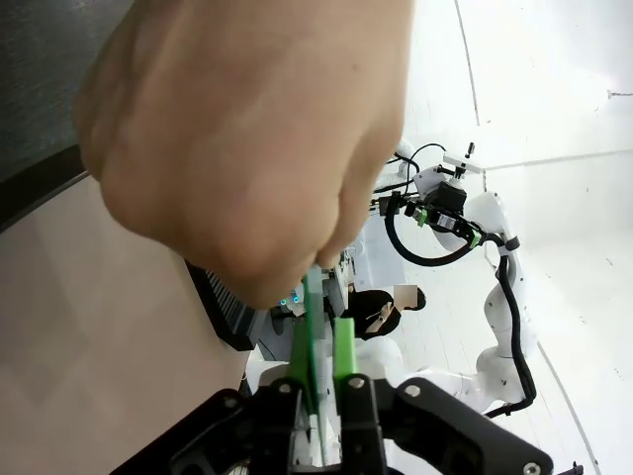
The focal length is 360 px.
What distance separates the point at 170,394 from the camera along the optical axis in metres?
0.356

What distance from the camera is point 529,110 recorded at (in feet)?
12.211

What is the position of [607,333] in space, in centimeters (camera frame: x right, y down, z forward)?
(316.9, 99.1, 288.2)

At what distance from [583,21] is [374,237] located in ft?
13.360

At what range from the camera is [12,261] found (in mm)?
191

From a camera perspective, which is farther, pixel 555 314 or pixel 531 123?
pixel 531 123

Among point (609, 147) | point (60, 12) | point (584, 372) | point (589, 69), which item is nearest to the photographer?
point (60, 12)

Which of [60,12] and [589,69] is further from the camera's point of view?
[589,69]

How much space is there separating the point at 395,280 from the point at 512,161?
2.771 meters

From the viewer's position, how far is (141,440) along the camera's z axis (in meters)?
0.288

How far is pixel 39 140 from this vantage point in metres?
0.223

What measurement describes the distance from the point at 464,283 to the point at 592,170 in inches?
100.79

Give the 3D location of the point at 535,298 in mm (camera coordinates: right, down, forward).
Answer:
(2653, 672, 3747)

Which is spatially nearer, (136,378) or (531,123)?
(136,378)

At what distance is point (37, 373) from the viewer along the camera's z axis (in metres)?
0.193

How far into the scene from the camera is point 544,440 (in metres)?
2.233

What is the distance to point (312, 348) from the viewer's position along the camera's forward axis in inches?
5.05

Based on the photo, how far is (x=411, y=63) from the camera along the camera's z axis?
3684 mm

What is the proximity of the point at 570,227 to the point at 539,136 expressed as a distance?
5.075ft

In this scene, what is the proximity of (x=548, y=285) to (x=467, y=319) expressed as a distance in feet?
4.070

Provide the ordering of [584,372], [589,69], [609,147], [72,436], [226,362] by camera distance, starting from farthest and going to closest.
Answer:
[609,147] > [589,69] > [584,372] > [226,362] > [72,436]

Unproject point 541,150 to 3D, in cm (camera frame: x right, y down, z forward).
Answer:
(294.6, -120.1, 394.5)

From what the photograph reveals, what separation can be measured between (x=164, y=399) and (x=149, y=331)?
0.079 m
